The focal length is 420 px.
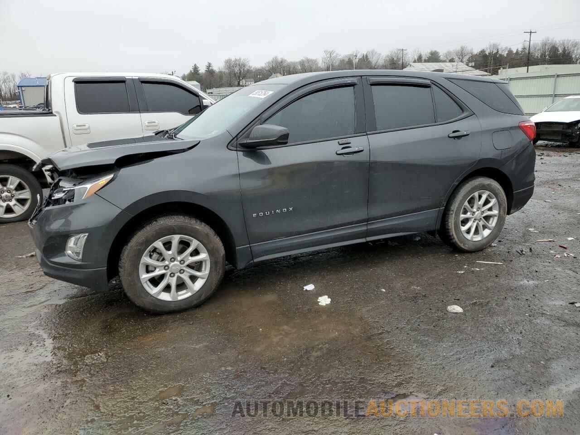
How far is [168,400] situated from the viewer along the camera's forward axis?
8.18 ft

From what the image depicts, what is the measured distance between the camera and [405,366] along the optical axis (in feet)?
9.07

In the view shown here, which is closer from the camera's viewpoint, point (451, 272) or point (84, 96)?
point (451, 272)

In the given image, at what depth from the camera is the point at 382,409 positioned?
7.84 ft

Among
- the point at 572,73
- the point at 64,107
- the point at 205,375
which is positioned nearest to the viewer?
the point at 205,375

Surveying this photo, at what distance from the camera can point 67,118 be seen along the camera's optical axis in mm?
6406

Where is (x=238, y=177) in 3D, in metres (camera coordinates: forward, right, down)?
(3.47, -0.43, -0.33)

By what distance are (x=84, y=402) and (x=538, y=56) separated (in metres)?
86.2

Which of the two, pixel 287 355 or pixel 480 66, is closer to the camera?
pixel 287 355

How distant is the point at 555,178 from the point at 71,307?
9.53m

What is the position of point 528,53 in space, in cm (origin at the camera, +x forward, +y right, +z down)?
(6725, 3822, -2636)

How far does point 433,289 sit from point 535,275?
3.69 feet

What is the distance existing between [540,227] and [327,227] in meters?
3.53

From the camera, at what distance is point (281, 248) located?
12.2 ft

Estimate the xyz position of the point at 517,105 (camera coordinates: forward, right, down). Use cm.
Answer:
(480, 260, -128)

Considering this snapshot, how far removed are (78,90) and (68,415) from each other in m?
5.57

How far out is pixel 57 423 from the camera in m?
2.33

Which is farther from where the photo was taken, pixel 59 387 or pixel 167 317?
pixel 167 317

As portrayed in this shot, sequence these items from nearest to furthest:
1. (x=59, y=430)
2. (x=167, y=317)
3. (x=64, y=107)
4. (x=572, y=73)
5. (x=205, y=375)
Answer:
(x=59, y=430)
(x=205, y=375)
(x=167, y=317)
(x=64, y=107)
(x=572, y=73)

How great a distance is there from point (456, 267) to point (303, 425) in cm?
275

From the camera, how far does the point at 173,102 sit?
7.13 meters

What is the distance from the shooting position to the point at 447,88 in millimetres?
4430

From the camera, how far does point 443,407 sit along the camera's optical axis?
7.89 ft
